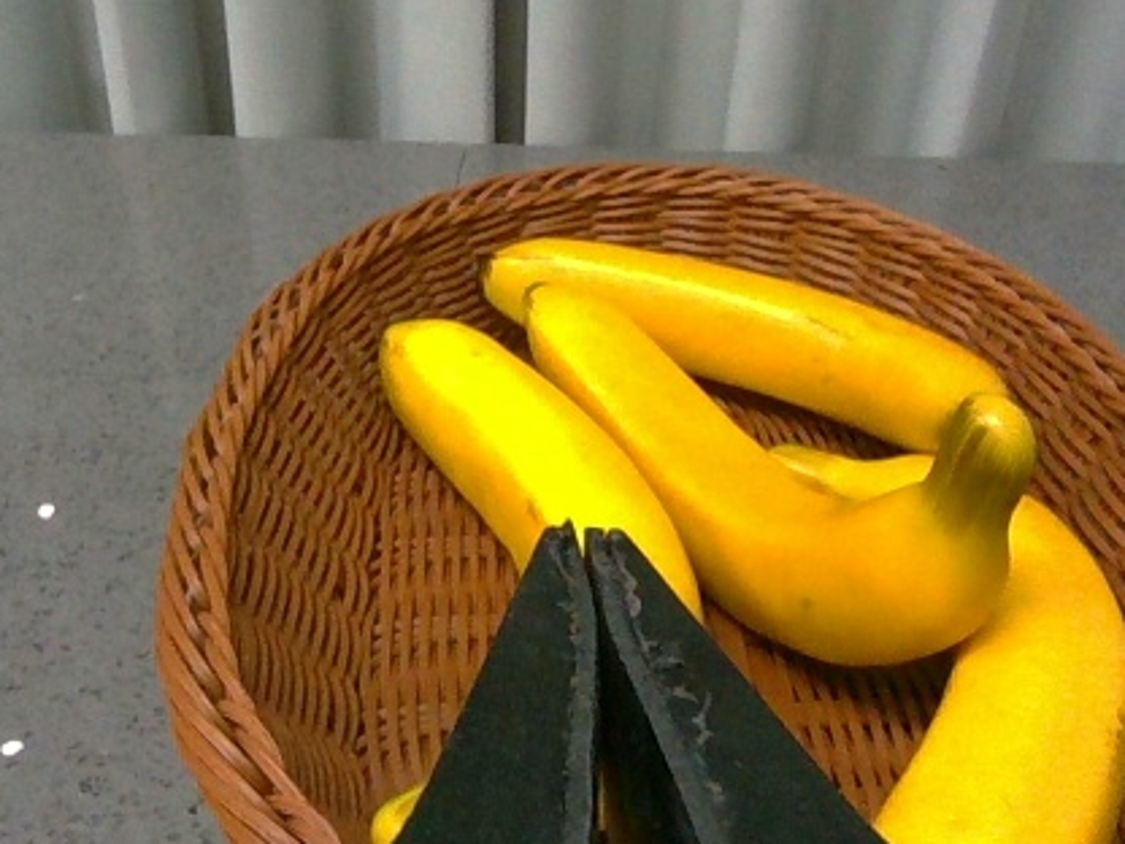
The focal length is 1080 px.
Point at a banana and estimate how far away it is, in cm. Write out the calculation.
Position in the image: (801, 344)
Endpoints: (726, 383), (762, 273)
Span in the image = sqrt((762 - 726)^2 + (383 - 273)^2) = 116 px
Physical span: about 4.1 cm
Distance = focal length * physical span / span in the image = 1080 * 4.1 / 116 = 38.2 cm
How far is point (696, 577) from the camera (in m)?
0.299
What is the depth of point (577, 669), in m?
0.076
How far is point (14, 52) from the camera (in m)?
0.657
